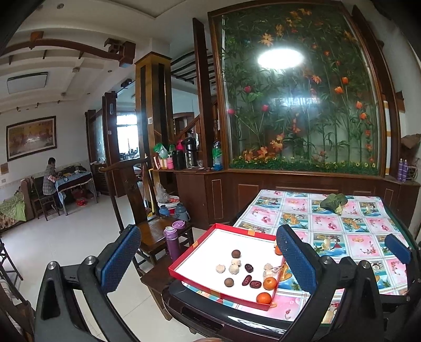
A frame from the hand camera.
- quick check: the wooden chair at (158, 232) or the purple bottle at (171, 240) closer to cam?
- the purple bottle
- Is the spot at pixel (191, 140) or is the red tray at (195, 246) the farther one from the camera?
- the spot at pixel (191, 140)
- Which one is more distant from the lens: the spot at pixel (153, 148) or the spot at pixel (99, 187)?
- the spot at pixel (99, 187)
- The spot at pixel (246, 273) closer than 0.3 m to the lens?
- nope
